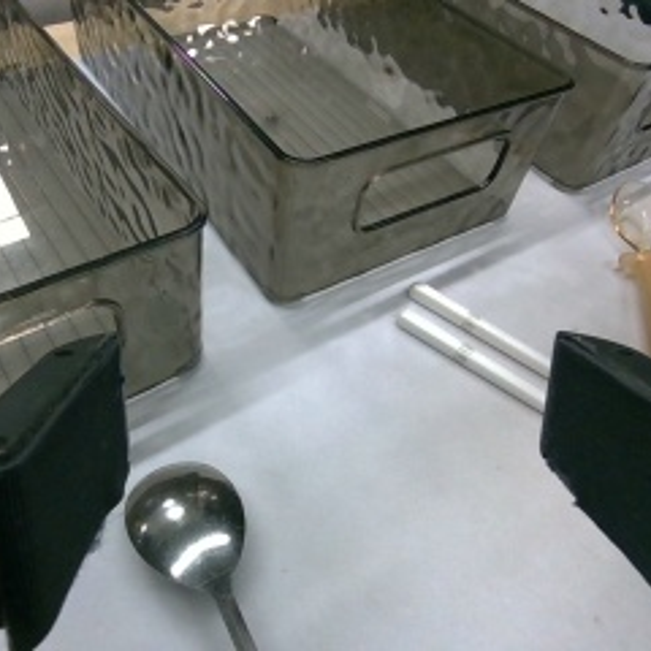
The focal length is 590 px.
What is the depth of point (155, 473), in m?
0.201
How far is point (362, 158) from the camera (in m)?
0.214
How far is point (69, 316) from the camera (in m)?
0.171
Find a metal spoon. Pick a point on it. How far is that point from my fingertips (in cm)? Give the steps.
Where the fingertips would meet: at (339, 365), depth ≈ 11.4 cm
Metal spoon: at (191, 524), depth ≈ 18.2 cm
Forward = object depth − fingertip depth = 18.2 − 11.4 = 6.8 cm
Right of the fingertips ≈ -4.0 cm
Down from the fingertips ≈ 5.4 cm
Total distance = √(forward² + right² + down²) = √(6.8² + (-4.0)² + 5.4²) = 9.6 cm
